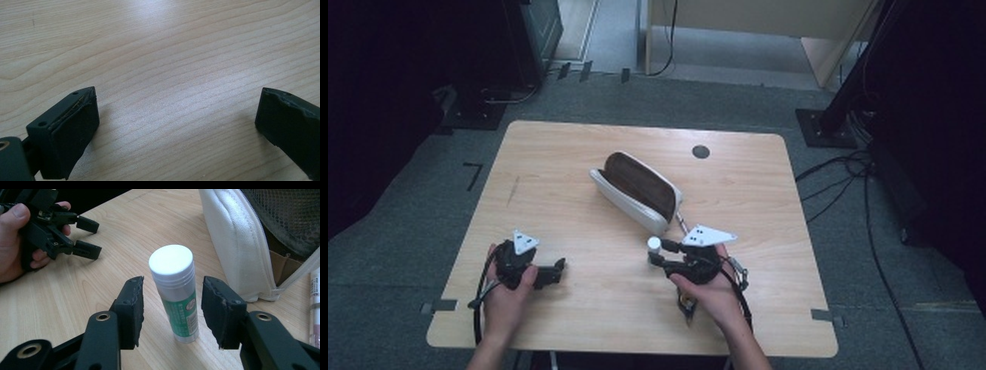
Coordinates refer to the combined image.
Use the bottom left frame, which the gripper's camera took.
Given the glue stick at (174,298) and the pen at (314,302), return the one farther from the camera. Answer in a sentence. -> Between the glue stick at (174,298) and the pen at (314,302), the one lying at greater depth is the pen.
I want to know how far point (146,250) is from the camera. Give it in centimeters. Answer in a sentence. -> Relative to the camera, point (146,250) sits at a depth of 26.4cm.
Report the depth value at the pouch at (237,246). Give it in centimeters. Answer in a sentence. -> The image puts the pouch at (237,246) at a depth of 11.8cm.
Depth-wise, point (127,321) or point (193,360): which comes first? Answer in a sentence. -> Of point (127,321) and point (193,360), the lower depth value goes to point (127,321).
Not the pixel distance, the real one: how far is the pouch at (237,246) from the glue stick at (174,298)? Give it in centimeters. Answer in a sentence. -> The segment joining the pouch at (237,246) and the glue stick at (174,298) has a length of 6.2cm.
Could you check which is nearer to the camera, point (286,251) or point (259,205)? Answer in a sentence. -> Of point (286,251) and point (259,205), the lower depth value goes to point (286,251).
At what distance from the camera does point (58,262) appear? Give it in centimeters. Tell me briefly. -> The camera is separated from point (58,262) by 30.0cm.
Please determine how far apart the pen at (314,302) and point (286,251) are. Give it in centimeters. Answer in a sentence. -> The direct distance between the pen at (314,302) and point (286,251) works out to 5.6cm.
